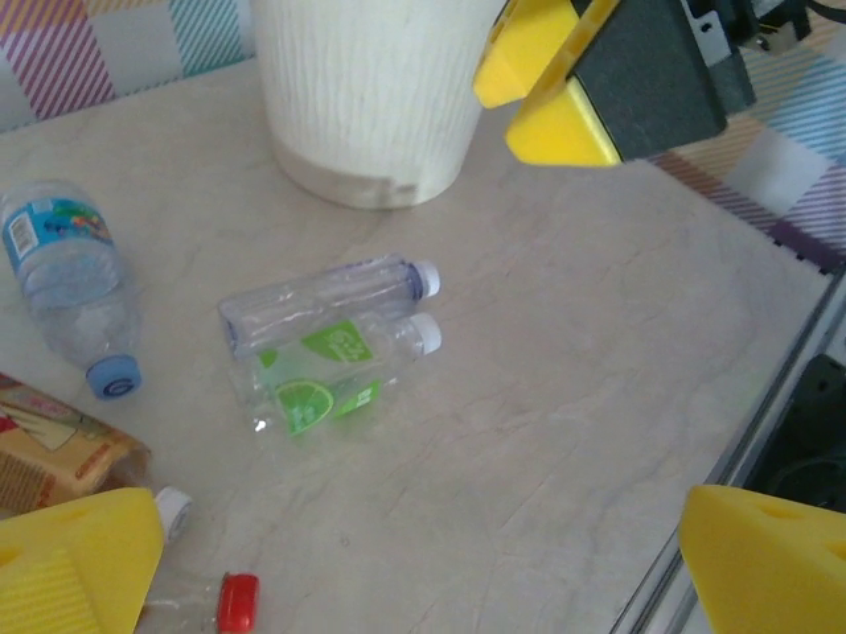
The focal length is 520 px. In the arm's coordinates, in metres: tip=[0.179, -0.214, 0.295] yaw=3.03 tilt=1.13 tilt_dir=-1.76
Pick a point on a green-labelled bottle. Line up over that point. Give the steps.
Green-labelled bottle: at (324, 378)
Going straight down, the gripper lands: below the image
Error right in the image ≈ -0.028 m
Error up in the image ≈ 0.159 m
Image right, in the arm's axes = (cos(yaw), sin(yaw)) = (cos(3.03), sin(3.03)) = (-0.994, 0.111)
Image up, in the arm's axes = (-sin(yaw), cos(yaw)) = (-0.111, -0.994)
Move = error right × image right + error up × image up = -0.028 × (-0.994, 0.111) + 0.159 × (-0.111, -0.994) = (0.010, -0.161) m
New position = tip + move = (0.179, -0.214) + (0.010, -0.161) = (0.189, -0.375) m
Distance to move = √(0.010² + (-0.161)²) = 0.161 m
Lined up to begin with (within 0.02 m)? 0.161 ≥ 0.02, so no
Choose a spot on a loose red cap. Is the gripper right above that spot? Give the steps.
Loose red cap: at (235, 604)
Going straight down, the gripper lands: below the image
Error right in the image ≈ -0.063 m
Error up in the image ≈ 0.023 m
Image right, in the arm's axes = (cos(yaw), sin(yaw)) = (cos(3.03), sin(3.03)) = (-0.994, 0.111)
Image up, in the arm's axes = (-sin(yaw), cos(yaw)) = (-0.111, -0.994)
Move = error right × image right + error up × image up = -0.063 × (-0.994, 0.111) + 0.023 × (-0.111, -0.994) = (0.060, -0.030) m
New position = tip + move = (0.179, -0.214) + (0.060, -0.030) = (0.239, -0.244) m
Distance to move = √(0.060² + (-0.030)²) = 0.067 m
Lined up (within 0.02 m)? 0.067 ≥ 0.02, so no
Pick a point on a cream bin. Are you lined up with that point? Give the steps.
Cream bin: at (372, 93)
Going straight down, the gripper lands: below the image
Error right in the image ≈ -0.013 m
Error up in the image ≈ 0.372 m
Image right, in the arm's axes = (cos(yaw), sin(yaw)) = (cos(3.03), sin(3.03)) = (-0.994, 0.111)
Image up, in the arm's axes = (-sin(yaw), cos(yaw)) = (-0.111, -0.994)
Move = error right × image right + error up × image up = -0.013 × (-0.994, 0.111) + 0.372 × (-0.111, -0.994) = (-0.028, -0.371) m
New position = tip + move = (0.179, -0.214) + (-0.028, -0.371) = (0.151, -0.585) m
Distance to move = √((-0.028)² + (-0.371)²) = 0.372 m
Lined up (within 0.02 m)? 0.372 ≥ 0.02, so no
